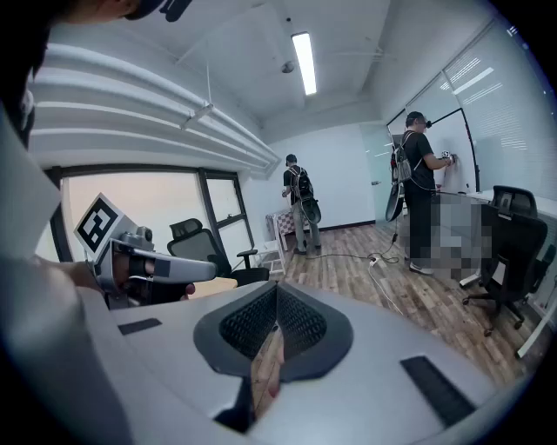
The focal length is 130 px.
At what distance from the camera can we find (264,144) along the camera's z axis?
2112mm

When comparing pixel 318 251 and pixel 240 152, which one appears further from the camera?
pixel 318 251

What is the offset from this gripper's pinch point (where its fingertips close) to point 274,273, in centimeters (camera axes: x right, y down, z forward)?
(-6.8, 77.6, 182.9)

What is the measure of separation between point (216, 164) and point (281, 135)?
2.105 meters

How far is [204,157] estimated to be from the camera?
1422 millimetres

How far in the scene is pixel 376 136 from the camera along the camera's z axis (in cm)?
235.7

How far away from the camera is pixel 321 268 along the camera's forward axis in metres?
1.792

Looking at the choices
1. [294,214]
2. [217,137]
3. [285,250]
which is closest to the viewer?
[217,137]

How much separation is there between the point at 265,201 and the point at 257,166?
32.79 inches

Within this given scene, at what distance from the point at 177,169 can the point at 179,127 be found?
603 mm

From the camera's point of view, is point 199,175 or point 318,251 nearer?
point 199,175

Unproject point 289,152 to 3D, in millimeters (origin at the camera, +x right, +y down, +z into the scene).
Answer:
(248, -1688, 3081)

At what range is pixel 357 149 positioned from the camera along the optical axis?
258.5cm

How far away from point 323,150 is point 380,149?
1.386 m

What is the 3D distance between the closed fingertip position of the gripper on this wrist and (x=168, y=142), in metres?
1.524

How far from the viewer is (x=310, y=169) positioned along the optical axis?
9.922 ft

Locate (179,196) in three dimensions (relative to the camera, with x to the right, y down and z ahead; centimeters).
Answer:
(-122.9, -28.1, 138.1)

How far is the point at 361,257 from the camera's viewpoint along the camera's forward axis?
174.1 cm

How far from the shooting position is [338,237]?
2673mm

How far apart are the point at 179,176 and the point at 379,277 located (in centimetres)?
272.7

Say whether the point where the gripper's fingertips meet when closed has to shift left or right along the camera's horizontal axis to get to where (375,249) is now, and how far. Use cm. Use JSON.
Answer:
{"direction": "right", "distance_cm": 154.9}

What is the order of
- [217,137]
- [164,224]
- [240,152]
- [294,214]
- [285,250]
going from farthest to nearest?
1. [285,250]
2. [294,214]
3. [240,152]
4. [217,137]
5. [164,224]

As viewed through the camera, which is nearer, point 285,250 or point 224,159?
point 224,159

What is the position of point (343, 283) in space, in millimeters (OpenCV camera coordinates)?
(750, 755, 1366)

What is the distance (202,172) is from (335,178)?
8.992 feet

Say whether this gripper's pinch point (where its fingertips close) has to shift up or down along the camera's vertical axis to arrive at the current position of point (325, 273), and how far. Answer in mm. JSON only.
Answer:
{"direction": "down", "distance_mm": 677}

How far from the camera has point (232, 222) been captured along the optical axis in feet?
7.476
